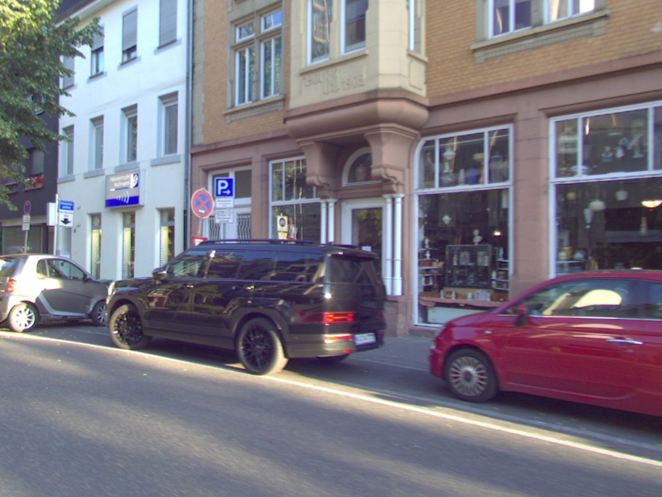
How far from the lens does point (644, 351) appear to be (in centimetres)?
565

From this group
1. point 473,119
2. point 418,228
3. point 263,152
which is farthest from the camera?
point 263,152

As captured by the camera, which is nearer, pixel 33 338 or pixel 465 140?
pixel 33 338

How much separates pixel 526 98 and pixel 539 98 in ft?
0.71

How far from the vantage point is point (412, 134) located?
11597mm

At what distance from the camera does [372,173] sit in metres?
12.7

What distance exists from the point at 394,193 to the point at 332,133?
170cm

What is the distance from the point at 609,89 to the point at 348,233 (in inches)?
212

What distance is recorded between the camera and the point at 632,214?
21.9m

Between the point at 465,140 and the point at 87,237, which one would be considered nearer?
the point at 465,140

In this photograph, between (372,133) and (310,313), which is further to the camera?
(372,133)

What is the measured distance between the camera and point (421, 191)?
39.0 feet

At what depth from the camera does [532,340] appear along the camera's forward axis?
6.36 m

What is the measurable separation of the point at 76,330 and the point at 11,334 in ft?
4.78

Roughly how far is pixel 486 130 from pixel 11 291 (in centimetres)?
954

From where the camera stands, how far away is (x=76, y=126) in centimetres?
2044

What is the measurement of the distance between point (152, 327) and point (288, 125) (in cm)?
540

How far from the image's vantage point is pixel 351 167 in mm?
12793

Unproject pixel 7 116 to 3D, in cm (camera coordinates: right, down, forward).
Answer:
(-868, -345, 1440)

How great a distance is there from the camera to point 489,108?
1094 cm

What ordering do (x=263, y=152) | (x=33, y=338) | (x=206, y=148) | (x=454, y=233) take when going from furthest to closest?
(x=454, y=233)
(x=206, y=148)
(x=263, y=152)
(x=33, y=338)

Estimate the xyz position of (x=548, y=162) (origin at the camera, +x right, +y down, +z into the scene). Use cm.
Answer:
(361, -142, 1040)

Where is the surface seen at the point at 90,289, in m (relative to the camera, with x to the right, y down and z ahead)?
(-5.17, 0.86, 11.85)
